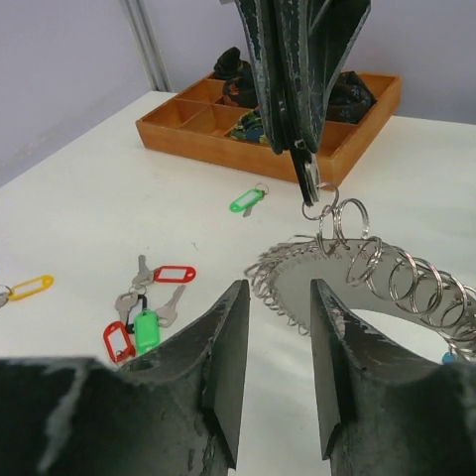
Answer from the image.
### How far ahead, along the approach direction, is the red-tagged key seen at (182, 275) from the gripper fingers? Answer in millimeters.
159

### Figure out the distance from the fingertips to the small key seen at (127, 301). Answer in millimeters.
303

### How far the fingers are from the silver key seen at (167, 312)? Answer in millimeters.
270

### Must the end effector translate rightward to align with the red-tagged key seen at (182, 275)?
Nope.

